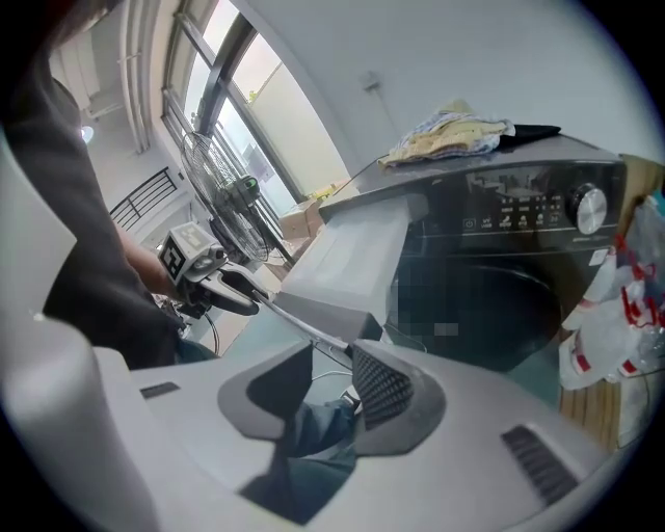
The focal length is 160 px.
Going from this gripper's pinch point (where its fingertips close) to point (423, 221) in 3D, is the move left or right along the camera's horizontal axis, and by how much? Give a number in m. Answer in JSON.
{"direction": "right", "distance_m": 0.156}

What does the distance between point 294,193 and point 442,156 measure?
5.946 feet

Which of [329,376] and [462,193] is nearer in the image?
[462,193]

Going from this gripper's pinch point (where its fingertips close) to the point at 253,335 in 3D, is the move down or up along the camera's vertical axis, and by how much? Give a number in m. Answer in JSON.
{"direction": "down", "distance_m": 0.746}

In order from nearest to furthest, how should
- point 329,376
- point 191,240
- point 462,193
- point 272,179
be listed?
point 462,193
point 191,240
point 329,376
point 272,179

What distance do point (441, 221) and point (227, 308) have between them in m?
0.368

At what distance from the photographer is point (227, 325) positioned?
1.955 meters

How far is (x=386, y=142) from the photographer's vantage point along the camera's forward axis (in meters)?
0.731

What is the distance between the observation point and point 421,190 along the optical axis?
202mm

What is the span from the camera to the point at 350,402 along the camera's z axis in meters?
0.635

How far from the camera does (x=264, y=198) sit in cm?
218.3

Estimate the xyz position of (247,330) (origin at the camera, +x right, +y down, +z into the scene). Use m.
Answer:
(-0.988, 0.805, 1.638)

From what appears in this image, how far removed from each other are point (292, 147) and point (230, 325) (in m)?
2.391

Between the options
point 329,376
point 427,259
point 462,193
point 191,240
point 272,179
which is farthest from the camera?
point 272,179

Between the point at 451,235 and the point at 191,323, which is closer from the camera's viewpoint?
the point at 451,235

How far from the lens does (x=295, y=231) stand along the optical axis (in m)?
1.503

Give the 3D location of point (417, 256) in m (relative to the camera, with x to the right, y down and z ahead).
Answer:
(0.162, -0.013, 0.275)

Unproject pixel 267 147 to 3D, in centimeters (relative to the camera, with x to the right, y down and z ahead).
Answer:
(-71.4, -129.6, 144.7)

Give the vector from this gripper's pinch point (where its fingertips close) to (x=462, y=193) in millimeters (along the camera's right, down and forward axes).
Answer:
(188, -148, 62)

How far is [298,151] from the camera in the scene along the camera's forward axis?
1377 millimetres

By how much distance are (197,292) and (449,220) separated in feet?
1.399

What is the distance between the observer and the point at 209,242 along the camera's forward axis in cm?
24.3

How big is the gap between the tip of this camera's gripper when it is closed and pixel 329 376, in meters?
0.975

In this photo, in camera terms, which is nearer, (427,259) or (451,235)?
(451,235)

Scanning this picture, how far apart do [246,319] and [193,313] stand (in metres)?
1.916

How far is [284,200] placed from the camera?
2.003 metres

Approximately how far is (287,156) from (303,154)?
0.817 feet
